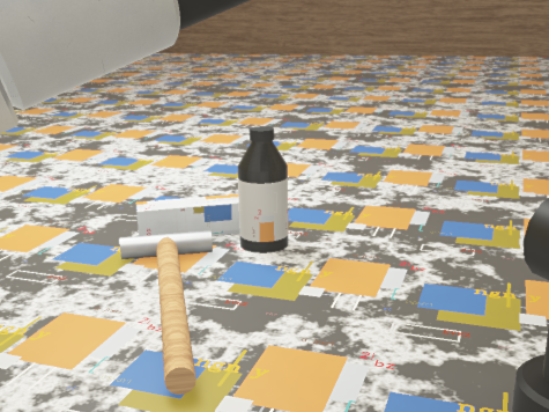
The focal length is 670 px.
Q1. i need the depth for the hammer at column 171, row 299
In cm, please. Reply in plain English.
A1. Around 64.2 centimeters.

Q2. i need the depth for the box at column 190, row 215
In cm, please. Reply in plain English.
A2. Around 86.8 centimeters.

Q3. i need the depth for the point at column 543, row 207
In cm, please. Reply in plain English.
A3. Around 46.2 centimeters.

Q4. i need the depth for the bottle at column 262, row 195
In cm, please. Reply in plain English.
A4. Around 80.1 centimeters.

